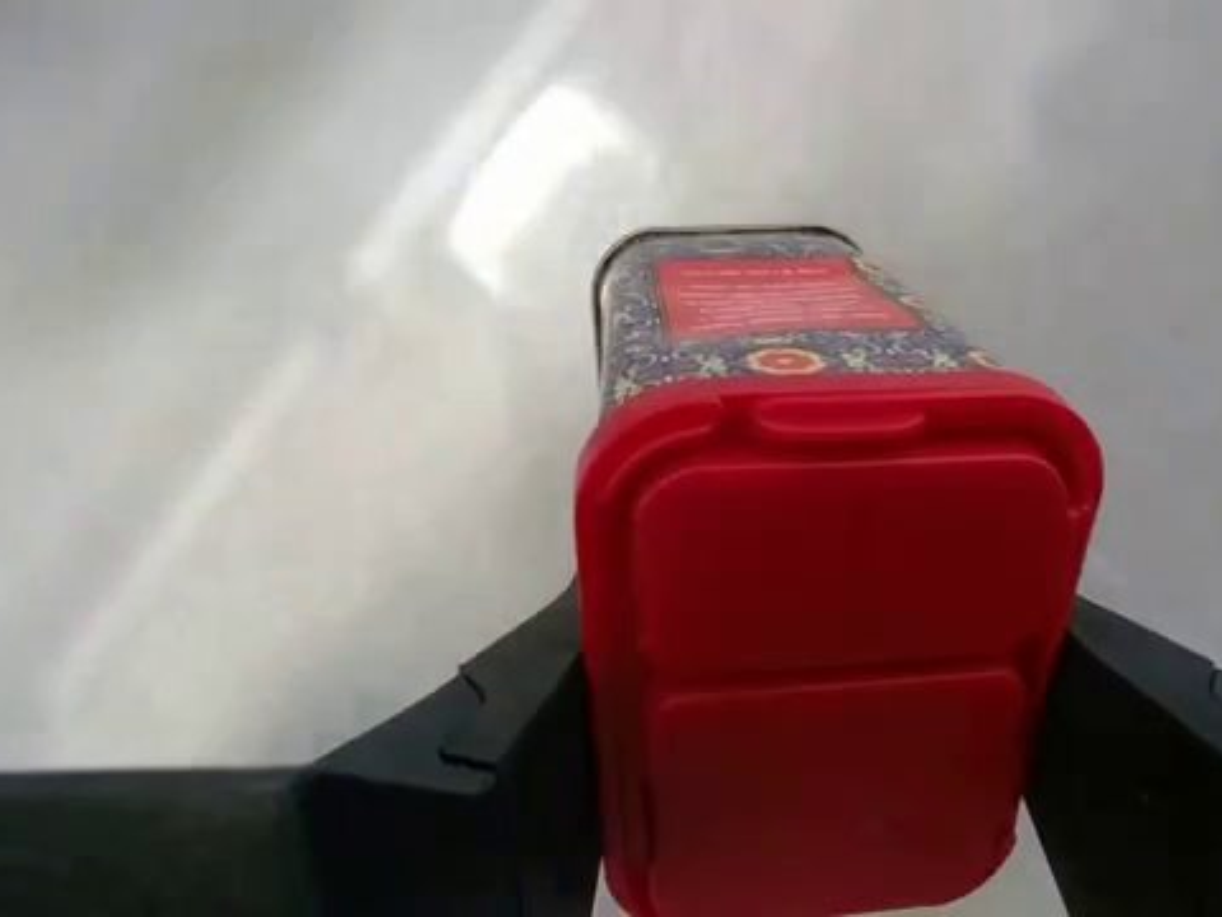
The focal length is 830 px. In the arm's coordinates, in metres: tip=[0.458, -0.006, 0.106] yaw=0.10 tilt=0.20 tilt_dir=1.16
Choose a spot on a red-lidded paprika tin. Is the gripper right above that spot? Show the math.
Red-lidded paprika tin: pixel (836, 612)
Where the gripper would land: (803, 610)
Gap right in the image ~ -0.004 m
Gap up in the image ~ 0.012 m
Image right, in the arm's axes = (cos(yaw), sin(yaw)) = (cos(0.10), sin(0.10)) = (0.995, 0.100)
Image up, in the arm's axes = (-sin(yaw), cos(yaw)) = (-0.100, 0.995)
Move = gap right * image right + gap up * image up = -0.004 * (0.995, 0.100) + 0.012 * (-0.100, 0.995) = (-0.005, 0.012) m
Goal = tip + move = (0.458, -0.006) + (-0.005, 0.012) = (0.453, 0.006) m
Distance to move = sqrt((-0.005)**2 + 0.012**2) = 0.013 m
Lined up (within 0.02 m)? 0.013 < 0.02, so yes
